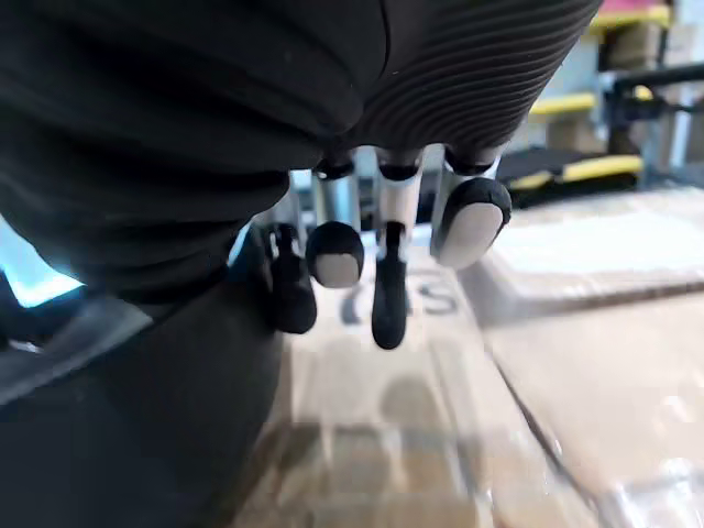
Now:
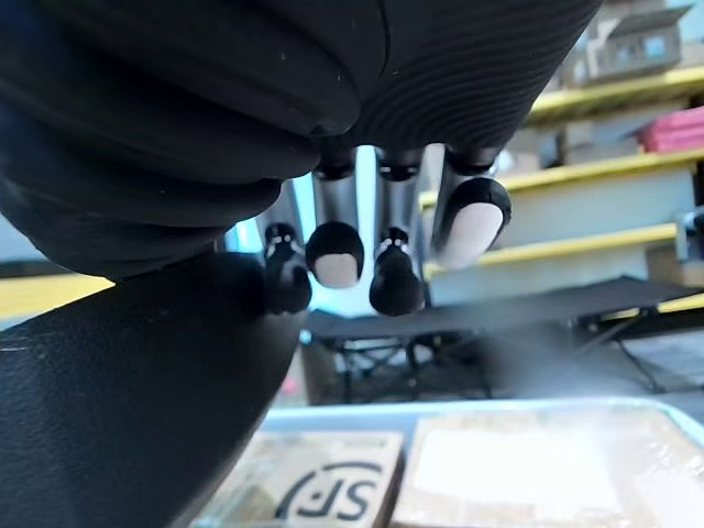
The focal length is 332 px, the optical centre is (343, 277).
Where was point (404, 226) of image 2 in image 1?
moved
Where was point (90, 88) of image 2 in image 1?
on the gripper
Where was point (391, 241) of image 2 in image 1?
moved
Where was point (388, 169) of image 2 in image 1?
on the gripper
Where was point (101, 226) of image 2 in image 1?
on the gripper
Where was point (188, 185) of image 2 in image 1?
on the gripper
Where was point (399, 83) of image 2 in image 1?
on the gripper
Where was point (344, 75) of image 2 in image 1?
on the gripper
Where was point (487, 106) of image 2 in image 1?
on the gripper
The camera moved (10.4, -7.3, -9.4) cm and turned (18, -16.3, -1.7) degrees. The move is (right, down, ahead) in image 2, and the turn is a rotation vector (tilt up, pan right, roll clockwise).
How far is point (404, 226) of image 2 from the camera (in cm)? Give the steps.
In image 1: it moved, so can't triangulate
Depth ~ 12.2 cm
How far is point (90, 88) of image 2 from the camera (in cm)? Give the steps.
In image 1: it moves with the camera, so can't triangulate
Depth ~ 4.2 cm
